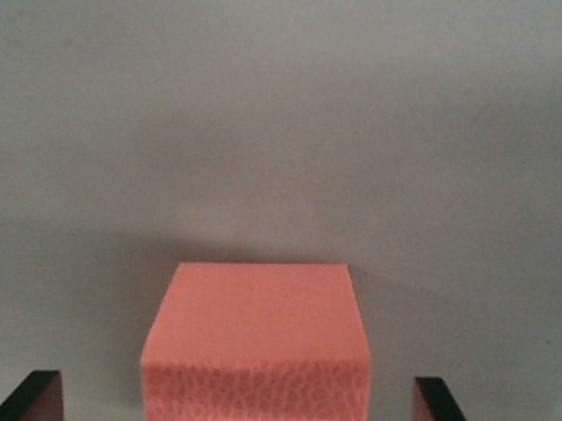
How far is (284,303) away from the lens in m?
0.180

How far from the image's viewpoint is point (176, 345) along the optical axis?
15.7 cm

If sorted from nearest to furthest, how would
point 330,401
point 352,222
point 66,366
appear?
1. point 330,401
2. point 352,222
3. point 66,366

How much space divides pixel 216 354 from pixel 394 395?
108mm

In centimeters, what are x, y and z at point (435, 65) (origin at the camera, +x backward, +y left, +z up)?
(-17.4, -4.6, 4.3)

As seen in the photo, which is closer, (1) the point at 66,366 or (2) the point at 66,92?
(2) the point at 66,92

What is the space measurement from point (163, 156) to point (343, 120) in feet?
0.193

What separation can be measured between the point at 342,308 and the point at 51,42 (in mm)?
117

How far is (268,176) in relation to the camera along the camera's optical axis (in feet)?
0.633

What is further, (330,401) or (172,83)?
(172,83)

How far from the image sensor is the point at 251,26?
170 millimetres

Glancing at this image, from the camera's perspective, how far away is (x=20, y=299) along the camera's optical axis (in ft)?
0.716

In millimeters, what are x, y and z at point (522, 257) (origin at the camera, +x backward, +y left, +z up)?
(-205, -83, -16)

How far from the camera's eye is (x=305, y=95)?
0.180 meters

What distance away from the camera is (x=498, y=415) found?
0.786ft

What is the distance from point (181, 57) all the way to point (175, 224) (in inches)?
2.26

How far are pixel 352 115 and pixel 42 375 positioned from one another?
0.112 m

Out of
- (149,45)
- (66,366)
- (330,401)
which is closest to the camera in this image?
(330,401)

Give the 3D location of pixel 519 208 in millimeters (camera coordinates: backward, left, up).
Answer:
(-196, -79, 1)

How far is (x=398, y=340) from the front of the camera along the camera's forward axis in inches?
8.78

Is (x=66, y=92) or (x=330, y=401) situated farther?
(x=66, y=92)

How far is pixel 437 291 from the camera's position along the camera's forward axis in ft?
0.698

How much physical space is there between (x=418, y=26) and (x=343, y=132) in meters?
0.038
